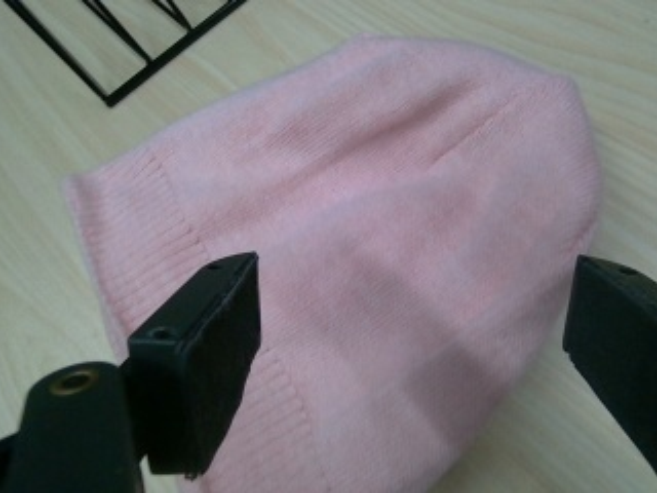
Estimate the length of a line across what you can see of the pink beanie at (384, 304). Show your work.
Real size ≈ 16.2 cm
Endpoints: (279, 76), (455, 457)
Size in the image = sqrt((455 - 279)^2 + (457 - 76)^2) = 420 px
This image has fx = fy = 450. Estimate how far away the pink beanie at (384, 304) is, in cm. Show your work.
Distance from the camera = focal length * real size / size in the image = 450 * 16.2 / 420 = 17.4 cm
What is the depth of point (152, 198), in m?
0.191
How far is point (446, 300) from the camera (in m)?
0.157
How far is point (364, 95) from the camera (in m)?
0.182
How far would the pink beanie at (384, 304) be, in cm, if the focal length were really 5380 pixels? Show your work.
Distance from the camera = focal length * real size / size in the image = 5380 * 16.2 / 420 = 207.5 cm
